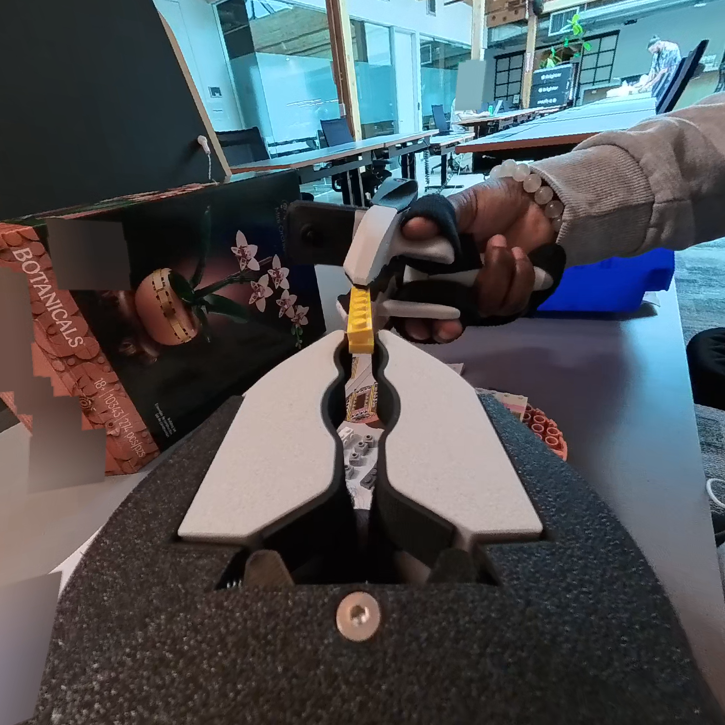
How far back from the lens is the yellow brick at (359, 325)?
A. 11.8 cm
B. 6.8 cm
A

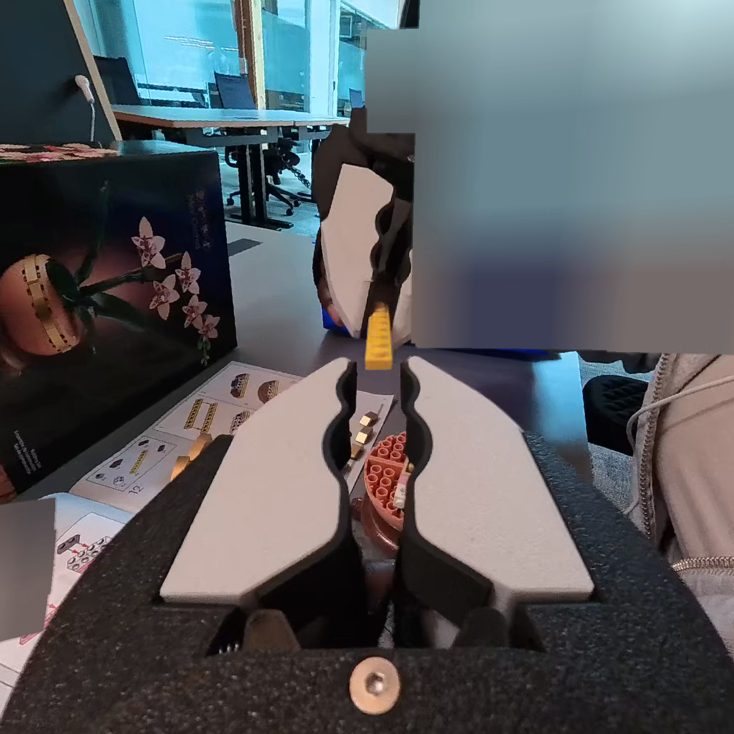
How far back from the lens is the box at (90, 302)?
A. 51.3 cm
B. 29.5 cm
B

